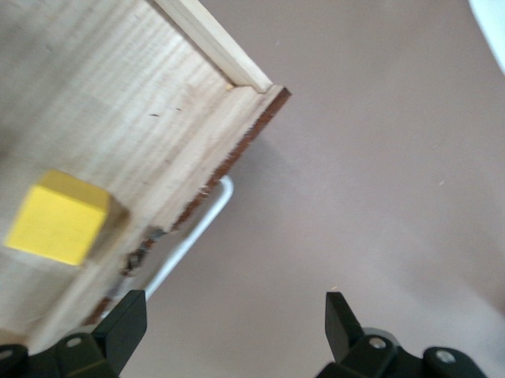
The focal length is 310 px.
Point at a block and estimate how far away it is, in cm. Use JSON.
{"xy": [55, 218], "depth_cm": 20.9}
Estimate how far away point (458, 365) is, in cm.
9.2
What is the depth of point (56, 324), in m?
0.245
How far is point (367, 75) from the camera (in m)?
0.448
